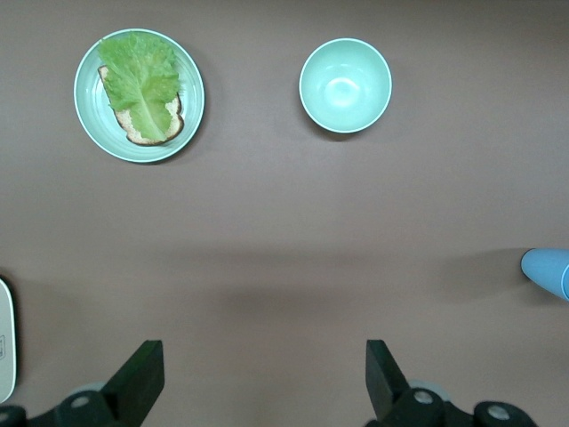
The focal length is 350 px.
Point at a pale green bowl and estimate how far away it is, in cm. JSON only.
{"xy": [344, 86], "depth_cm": 53.8}
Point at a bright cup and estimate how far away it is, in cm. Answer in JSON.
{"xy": [546, 266], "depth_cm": 52.5}
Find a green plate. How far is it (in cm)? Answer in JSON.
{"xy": [98, 119], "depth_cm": 53.9}
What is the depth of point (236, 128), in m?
0.557
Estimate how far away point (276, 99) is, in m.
0.552
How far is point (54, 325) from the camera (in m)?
0.592
